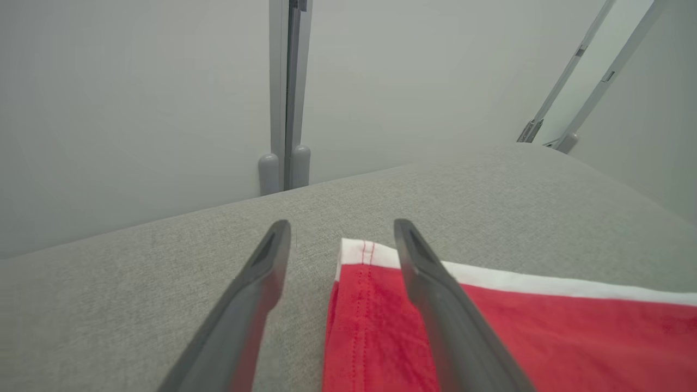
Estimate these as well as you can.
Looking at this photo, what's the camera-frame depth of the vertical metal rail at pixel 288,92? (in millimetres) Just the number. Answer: 464
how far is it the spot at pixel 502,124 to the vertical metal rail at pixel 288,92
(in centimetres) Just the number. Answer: 78.8
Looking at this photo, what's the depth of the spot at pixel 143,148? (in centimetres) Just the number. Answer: 37.9
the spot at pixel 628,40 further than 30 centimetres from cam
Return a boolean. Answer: true
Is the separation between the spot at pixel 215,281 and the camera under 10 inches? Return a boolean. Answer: true
